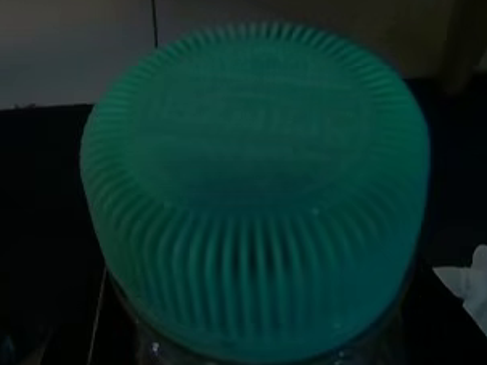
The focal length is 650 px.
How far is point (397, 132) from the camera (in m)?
0.071
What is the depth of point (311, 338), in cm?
6.3
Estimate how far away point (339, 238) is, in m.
0.070
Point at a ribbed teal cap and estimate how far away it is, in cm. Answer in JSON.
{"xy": [256, 159], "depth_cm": 6.9}
